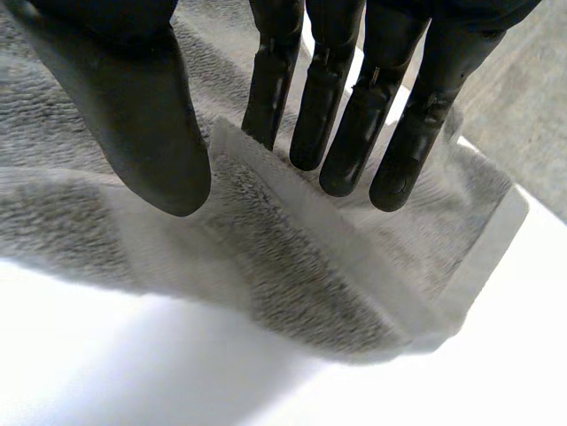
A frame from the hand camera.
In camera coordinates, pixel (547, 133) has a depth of 50 centimetres.
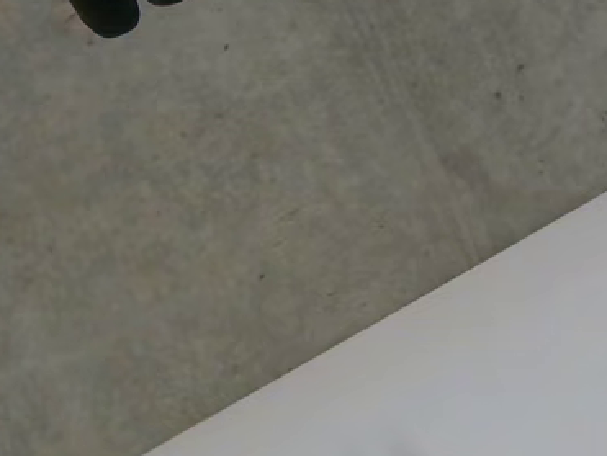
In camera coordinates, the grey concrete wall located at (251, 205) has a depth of 65 centimetres.
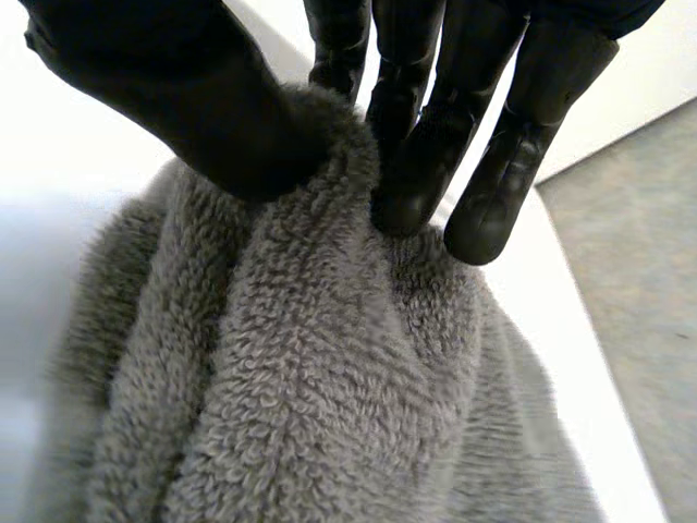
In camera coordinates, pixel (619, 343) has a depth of 62 centimetres.
